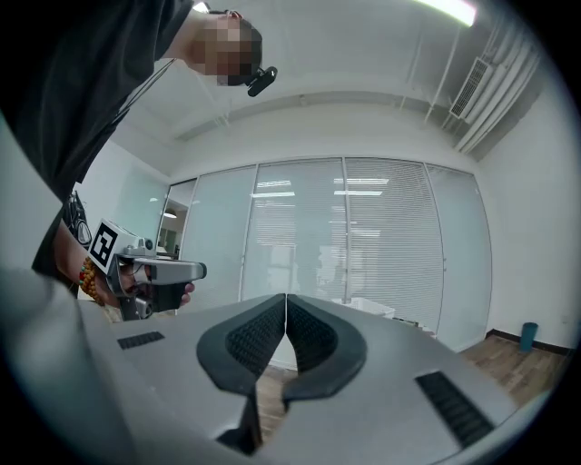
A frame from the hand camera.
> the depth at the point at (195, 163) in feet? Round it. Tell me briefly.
Roughly 7 feet.
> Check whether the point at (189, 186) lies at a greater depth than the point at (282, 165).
Yes
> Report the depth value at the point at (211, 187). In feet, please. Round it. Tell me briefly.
About 6 feet.
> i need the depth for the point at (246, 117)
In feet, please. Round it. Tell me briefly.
7 feet from the camera.
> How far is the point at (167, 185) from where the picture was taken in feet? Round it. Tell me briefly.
About 7 feet from the camera.
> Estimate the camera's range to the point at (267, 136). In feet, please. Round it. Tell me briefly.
6 feet, roughly.
